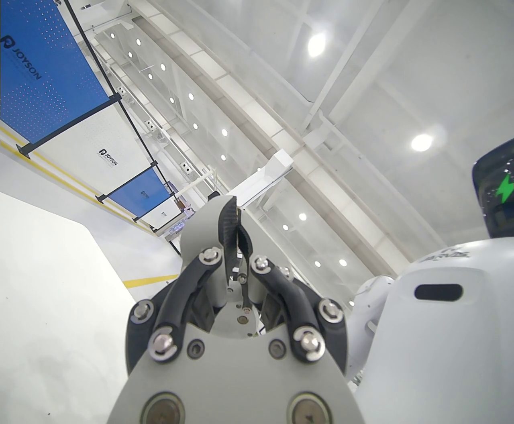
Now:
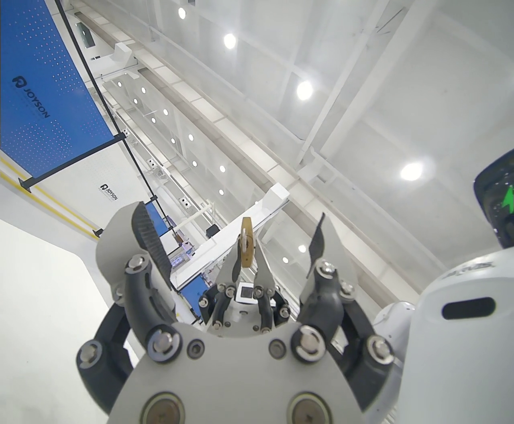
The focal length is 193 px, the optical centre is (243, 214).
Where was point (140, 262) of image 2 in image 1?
moved
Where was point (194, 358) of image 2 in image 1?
on the gripper
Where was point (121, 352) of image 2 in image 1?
moved
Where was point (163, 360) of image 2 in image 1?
on the gripper
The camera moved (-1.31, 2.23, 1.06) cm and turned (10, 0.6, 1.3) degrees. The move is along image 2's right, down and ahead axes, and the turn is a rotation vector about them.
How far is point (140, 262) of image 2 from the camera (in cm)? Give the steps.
Match in image 1: it moved, so can't triangulate
Estimated depth ≈ 9.1 cm
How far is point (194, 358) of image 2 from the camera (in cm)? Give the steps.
Match in image 1: it moves with the camera, so can't triangulate
Estimated depth ≈ 6.1 cm
